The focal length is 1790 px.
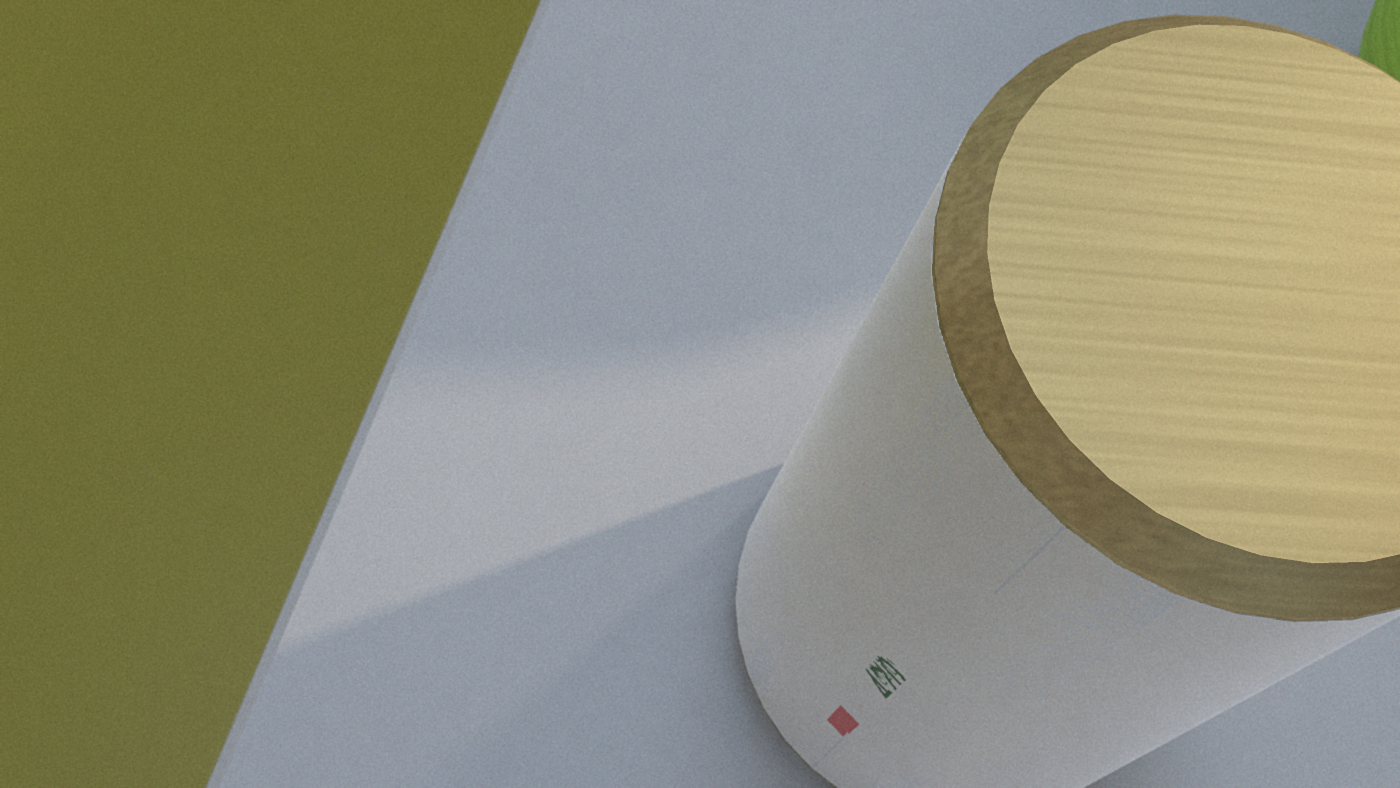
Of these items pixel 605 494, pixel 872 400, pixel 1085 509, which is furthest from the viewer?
pixel 605 494

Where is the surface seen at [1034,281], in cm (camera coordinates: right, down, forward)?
(3.2, -1.1, 16.8)

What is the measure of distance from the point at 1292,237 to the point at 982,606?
4.9 cm

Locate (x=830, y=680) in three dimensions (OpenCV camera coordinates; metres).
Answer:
(0.017, 0.038, 0.237)

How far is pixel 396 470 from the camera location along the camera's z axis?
28.0 cm

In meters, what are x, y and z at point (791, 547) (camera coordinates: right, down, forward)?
(0.012, 0.020, 0.235)

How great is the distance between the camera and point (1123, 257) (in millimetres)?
171

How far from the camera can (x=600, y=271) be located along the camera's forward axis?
0.981 feet

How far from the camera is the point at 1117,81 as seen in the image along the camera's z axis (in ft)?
0.587

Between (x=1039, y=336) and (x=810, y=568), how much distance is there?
0.070 metres

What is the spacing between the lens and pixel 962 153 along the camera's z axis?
0.177 m

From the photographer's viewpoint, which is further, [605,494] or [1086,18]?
[1086,18]

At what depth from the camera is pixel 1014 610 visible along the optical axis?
18.4 cm

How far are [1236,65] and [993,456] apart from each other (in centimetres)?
5.0

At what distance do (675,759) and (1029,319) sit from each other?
0.124m

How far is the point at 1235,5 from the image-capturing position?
34.2 cm

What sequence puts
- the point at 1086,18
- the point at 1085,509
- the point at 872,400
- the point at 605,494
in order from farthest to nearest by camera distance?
the point at 1086,18, the point at 605,494, the point at 872,400, the point at 1085,509

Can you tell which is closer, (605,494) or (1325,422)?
(1325,422)

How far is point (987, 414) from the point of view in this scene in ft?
0.545

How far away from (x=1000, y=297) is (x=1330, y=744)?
154mm

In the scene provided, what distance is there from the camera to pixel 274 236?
105.1 cm

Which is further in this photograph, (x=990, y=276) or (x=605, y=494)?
(x=605, y=494)
